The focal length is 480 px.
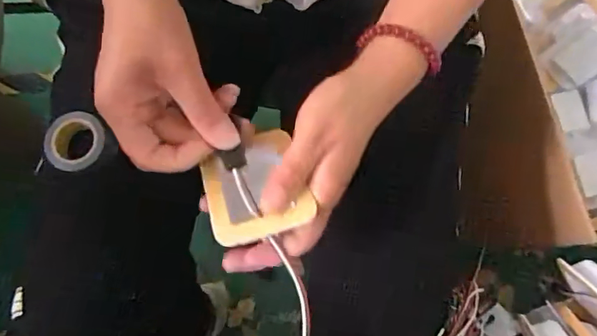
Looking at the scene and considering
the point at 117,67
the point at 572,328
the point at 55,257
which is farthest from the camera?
the point at 55,257

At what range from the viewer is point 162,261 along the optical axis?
0.831 metres

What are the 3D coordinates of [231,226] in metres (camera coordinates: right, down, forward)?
(-0.041, 0.036, 0.293)

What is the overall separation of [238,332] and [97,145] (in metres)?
0.500

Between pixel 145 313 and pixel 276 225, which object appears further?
pixel 145 313

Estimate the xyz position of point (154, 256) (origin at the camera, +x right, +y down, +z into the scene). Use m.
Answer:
(-0.248, 0.153, 0.828)

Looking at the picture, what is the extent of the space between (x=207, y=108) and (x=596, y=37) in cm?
49.9

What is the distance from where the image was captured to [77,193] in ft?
3.076

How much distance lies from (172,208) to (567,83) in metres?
0.643

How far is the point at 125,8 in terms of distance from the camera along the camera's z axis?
290mm

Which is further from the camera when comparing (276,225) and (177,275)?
(177,275)

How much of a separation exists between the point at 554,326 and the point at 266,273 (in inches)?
18.19

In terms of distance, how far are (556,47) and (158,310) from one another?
2.319ft

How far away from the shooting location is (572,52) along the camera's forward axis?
0.584m

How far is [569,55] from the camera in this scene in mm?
587

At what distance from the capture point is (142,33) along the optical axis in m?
0.287

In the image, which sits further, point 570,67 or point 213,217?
point 570,67

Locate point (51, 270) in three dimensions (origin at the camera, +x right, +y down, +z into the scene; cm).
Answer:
(-50.6, 20.9, 98.6)

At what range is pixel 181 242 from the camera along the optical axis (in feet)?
2.827

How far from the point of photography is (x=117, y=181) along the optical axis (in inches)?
32.54

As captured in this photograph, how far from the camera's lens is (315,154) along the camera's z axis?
11.65 inches

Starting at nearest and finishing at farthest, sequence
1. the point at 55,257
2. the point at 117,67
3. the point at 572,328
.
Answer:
the point at 117,67, the point at 572,328, the point at 55,257

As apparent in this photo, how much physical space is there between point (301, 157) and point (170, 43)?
0.105 meters
